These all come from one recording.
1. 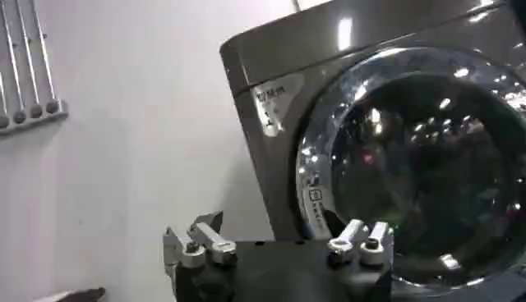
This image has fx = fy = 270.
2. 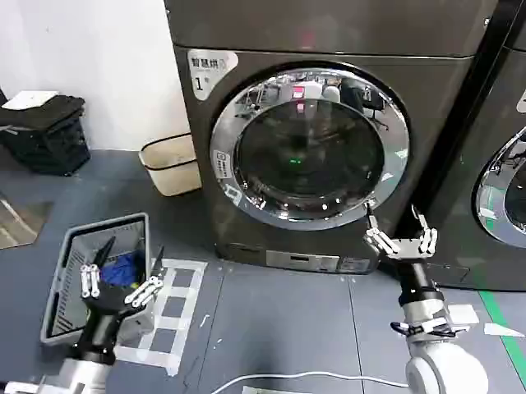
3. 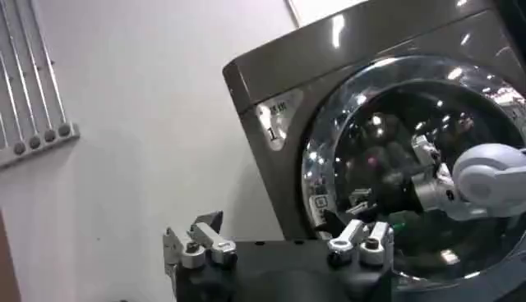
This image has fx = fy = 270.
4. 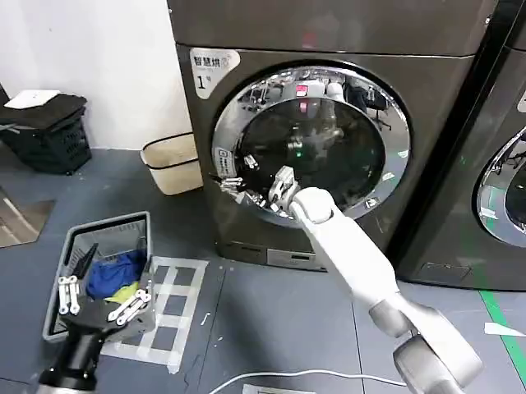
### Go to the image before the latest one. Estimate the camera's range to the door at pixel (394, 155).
0.61 m

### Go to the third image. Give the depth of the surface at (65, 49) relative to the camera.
1.62 m

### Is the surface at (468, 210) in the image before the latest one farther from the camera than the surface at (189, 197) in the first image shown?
nope

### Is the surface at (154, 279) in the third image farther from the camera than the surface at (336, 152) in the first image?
yep

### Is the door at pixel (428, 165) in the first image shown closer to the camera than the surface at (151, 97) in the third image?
yep

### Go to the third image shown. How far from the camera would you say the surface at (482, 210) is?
0.42 m

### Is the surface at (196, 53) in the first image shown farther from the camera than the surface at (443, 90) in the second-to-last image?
yep

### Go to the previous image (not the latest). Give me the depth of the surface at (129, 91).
1.55 m

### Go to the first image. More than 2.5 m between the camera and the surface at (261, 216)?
nope

